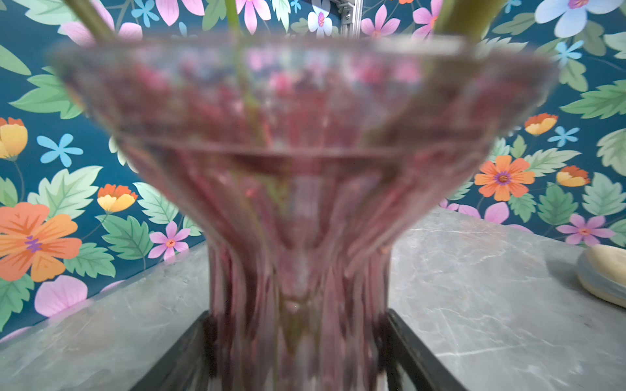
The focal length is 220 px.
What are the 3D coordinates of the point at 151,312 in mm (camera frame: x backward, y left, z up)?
(-242, 165, -119)

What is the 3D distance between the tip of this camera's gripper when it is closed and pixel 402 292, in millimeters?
226

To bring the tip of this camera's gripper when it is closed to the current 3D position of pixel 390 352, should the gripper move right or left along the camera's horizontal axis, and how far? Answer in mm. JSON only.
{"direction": "right", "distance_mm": 34}

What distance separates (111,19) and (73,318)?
0.306 meters

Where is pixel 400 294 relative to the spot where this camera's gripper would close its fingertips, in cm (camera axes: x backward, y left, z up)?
(-17.4, -12.4, -6.0)

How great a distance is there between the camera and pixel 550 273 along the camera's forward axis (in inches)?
11.93

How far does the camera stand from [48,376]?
187 millimetres

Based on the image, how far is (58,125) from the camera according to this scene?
0.228m

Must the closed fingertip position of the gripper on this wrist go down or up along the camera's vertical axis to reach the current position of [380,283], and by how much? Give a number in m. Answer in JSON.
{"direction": "up", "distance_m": 0.021}

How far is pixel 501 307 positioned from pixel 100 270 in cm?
49.4

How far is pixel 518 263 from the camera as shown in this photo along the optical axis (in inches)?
12.60

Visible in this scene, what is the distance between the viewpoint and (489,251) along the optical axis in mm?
343

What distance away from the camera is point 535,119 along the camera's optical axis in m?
0.391

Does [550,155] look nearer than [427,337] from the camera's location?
No

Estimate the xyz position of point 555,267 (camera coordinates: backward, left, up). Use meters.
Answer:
(-0.313, -0.366, -0.092)

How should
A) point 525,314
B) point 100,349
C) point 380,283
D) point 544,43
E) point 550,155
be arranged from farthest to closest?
point 550,155
point 544,43
point 525,314
point 100,349
point 380,283

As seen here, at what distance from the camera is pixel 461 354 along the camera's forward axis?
208 mm

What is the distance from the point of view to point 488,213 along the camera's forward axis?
1.557ft

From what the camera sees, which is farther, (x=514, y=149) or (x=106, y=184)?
(x=514, y=149)

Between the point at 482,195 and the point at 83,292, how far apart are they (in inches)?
27.73

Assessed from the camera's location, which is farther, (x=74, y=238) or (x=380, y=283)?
(x=74, y=238)

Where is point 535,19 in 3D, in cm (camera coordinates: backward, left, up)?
(-35.9, -38.6, 27.4)

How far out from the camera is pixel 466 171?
74 millimetres

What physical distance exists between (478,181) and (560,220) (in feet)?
0.460

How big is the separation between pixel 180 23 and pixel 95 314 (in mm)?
344

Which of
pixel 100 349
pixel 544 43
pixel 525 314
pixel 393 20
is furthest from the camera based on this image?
pixel 393 20

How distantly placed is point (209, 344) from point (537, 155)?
0.586 meters
